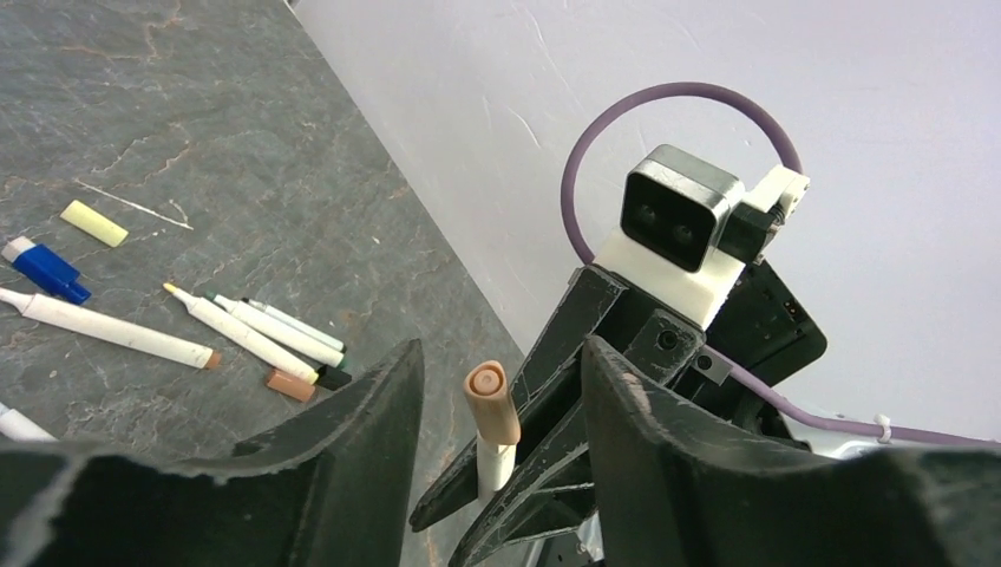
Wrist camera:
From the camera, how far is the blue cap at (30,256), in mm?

Roughly 253 mm from the viewpoint.

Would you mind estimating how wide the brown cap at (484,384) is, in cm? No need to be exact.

That'd be about 1 cm.

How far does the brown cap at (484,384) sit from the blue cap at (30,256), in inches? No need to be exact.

Looks like 10 in.

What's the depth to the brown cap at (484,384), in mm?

Around 134 mm.

